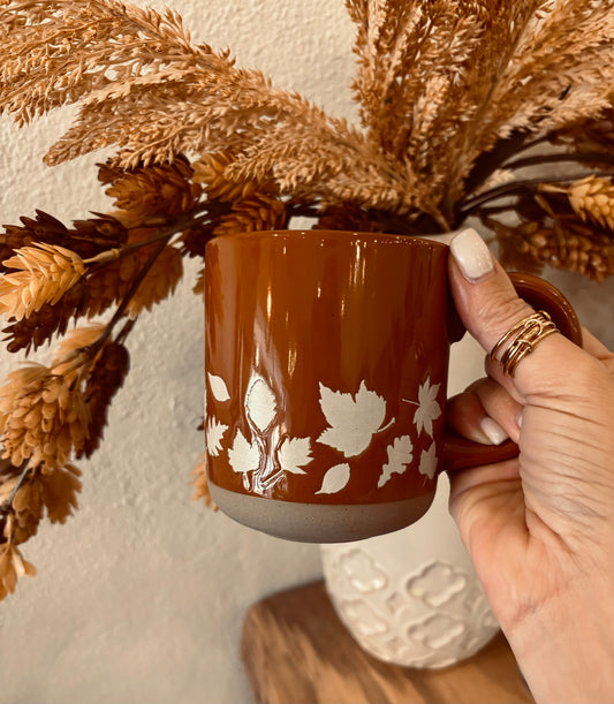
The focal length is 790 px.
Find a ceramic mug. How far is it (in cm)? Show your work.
Position in the image: (333, 379)
Edges: (302, 538), (364, 234)
Span in pixels = √((364 - 302)² + (538 - 234)²) = 310 px
Real span ≈ 10.3 cm
Distance from the camera = focal length × real span / span in pixels = 790 × 10.3 / 310 = 26.2 cm
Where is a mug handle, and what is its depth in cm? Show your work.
Position in the image: (563, 323)
Edges: (464, 468), (556, 288)
Span in pixels = √((556 - 464)² + (468 - 288)²) = 202 px
Real span ≈ 7.3 cm
Distance from the camera = focal length × real span / span in pixels = 790 × 7.3 / 202 = 28.5 cm
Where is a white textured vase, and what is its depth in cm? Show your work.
Position in the image: (414, 578)
Edges: (398, 664), (462, 341)
Span in pixels = √((462 - 398)² + (664 - 341)²) = 329 px
Real span ≈ 15.4 cm
Distance from the camera = focal length × real span / span in pixels = 790 × 15.4 / 329 = 37.0 cm
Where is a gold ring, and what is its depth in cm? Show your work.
Position in the image: (522, 340)
Edges: (500, 362), (548, 316)
Span in pixels = √((548 - 500)² + (362 - 316)²) = 66 px
Real span ≈ 2.3 cm
Distance from the camera = focal length × real span / span in pixels = 790 × 2.3 / 66 = 27.5 cm
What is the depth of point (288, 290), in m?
0.25
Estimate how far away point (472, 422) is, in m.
0.32
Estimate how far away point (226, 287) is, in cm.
26.4
